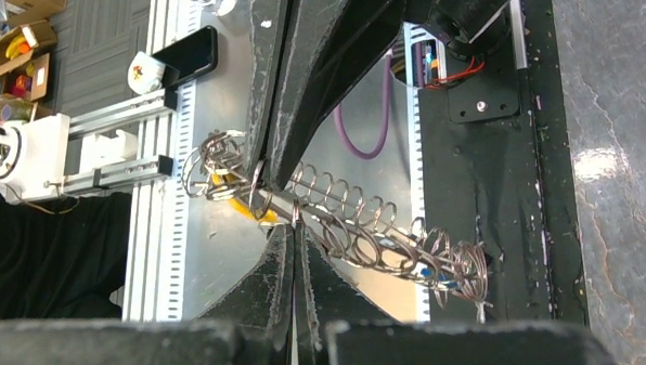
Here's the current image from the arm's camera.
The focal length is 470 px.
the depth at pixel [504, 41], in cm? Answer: 49.8 cm
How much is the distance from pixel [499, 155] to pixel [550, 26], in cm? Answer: 14.5 cm
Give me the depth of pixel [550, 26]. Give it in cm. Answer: 49.1 cm
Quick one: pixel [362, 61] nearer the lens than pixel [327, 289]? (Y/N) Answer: N
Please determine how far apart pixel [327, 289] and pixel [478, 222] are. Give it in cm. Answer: 42.1 cm
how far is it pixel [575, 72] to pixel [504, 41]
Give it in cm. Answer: 7.5 cm
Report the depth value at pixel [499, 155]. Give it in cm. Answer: 48.6 cm
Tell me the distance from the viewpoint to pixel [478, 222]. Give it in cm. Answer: 48.2 cm
